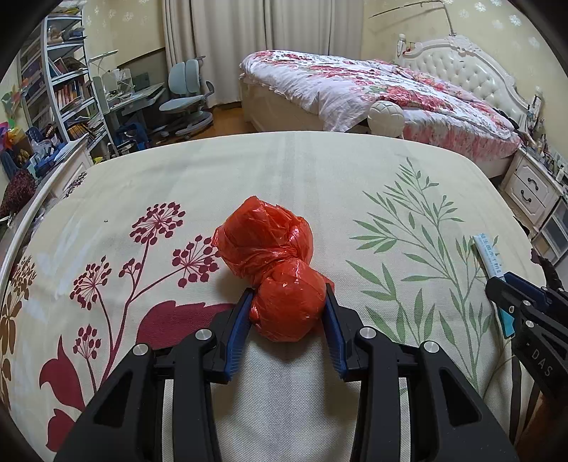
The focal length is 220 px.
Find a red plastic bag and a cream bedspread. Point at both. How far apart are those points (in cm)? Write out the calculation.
Red plastic bag: at (270, 256), depth ~ 10.4 cm
Cream bedspread: at (284, 171), depth ~ 20.9 cm
Difference across the image ~ 7.6 cm
Depth difference = 20.9 - 10.4 = 10.5 cm
Straight-line distance = sqrt(difference across the image**2 + depth difference**2) = sqrt(7.6**2 + 10.5**2) = 13.0 cm
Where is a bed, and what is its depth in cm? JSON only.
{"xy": [373, 89], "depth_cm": 47.1}
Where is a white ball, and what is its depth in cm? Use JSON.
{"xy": [386, 116], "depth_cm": 39.6}
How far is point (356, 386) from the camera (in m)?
0.09
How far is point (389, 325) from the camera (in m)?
0.11
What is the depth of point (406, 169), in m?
0.21
